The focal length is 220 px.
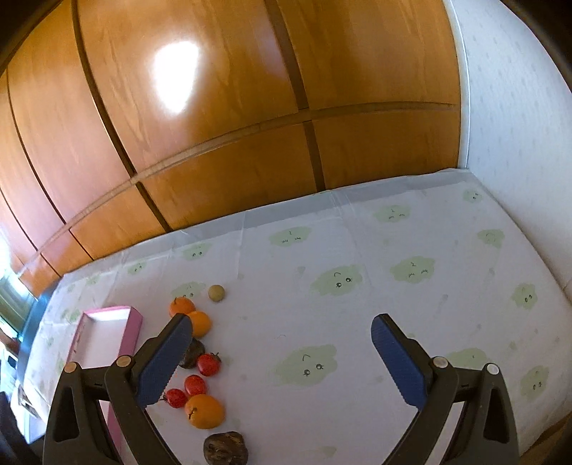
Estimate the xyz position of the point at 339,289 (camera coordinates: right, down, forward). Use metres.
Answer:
(0.072, 0.050, 0.269)

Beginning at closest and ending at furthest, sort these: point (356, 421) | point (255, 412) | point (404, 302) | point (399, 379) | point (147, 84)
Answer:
point (399, 379) < point (356, 421) < point (255, 412) < point (404, 302) < point (147, 84)

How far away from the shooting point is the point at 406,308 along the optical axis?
22.3cm

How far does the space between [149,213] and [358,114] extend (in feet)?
1.656

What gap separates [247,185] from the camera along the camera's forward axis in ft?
1.404

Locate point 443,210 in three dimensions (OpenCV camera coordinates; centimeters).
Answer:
(29.2, -7.1, 31.3)

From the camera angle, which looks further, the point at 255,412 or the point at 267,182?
the point at 267,182

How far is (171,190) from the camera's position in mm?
422

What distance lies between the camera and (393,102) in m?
0.304

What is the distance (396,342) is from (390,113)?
417 mm

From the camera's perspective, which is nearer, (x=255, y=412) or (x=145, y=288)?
(x=255, y=412)

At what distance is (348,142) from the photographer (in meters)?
0.368

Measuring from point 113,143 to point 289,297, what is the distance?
1.558 ft

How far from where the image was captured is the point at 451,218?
0.295m

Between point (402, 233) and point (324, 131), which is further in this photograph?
point (324, 131)

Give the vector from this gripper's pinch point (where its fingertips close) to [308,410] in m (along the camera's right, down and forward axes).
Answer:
(0.025, 0.121, 0.043)

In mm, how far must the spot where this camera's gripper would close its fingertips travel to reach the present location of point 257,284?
182

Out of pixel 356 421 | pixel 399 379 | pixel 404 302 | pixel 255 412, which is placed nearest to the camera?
pixel 399 379

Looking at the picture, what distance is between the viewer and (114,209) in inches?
17.17

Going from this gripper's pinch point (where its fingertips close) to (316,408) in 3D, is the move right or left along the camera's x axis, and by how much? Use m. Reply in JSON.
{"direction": "right", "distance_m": 0.032}

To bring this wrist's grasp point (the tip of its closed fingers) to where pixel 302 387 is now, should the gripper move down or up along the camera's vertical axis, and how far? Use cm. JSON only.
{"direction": "down", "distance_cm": 10.5}

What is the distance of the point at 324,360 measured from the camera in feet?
0.684

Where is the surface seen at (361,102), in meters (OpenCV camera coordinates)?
(0.142, -0.266, 0.311)

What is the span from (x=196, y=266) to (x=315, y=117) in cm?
34.1

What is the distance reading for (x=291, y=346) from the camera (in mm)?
230

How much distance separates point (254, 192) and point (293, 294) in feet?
0.808

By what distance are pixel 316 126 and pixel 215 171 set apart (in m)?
0.213
